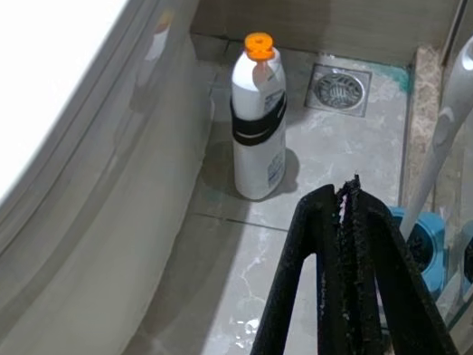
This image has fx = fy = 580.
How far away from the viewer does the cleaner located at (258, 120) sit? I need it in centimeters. Maybe 70.3 cm.
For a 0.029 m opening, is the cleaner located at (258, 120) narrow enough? nope
